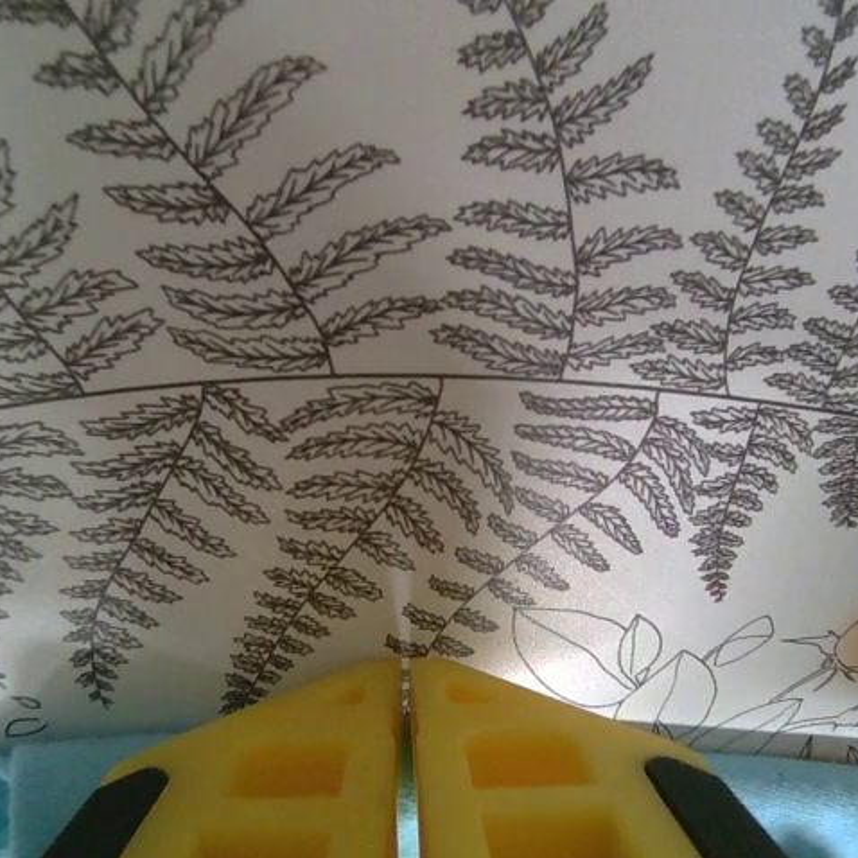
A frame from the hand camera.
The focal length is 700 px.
Q: Current distance from fingertips to the blue cloth at column 2, row 808? [inches] Leave out the unit.
A: 2.1
